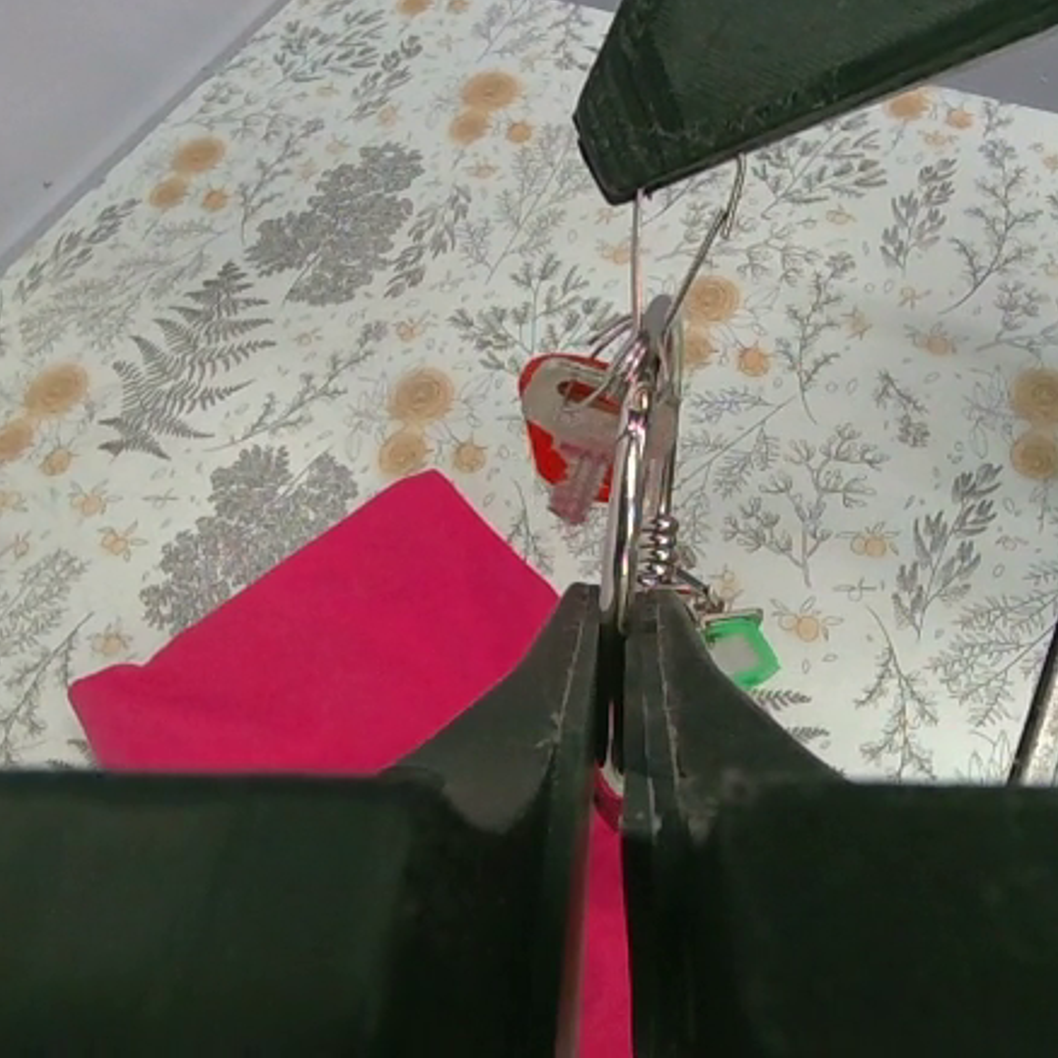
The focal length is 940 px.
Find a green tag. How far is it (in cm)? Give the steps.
Location: (742, 653)
Edge pixels: (729, 613), (753, 687)
Apparent span = sqrt((753 - 729)^2 + (687 - 613)^2) = 78 px
Physical span ≈ 3.7 cm
Depth = focal length * physical span / apparent span = 940 * 3.7 / 78 = 44.6 cm
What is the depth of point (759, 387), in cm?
53.9
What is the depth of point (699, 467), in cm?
51.5
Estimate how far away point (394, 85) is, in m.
0.71
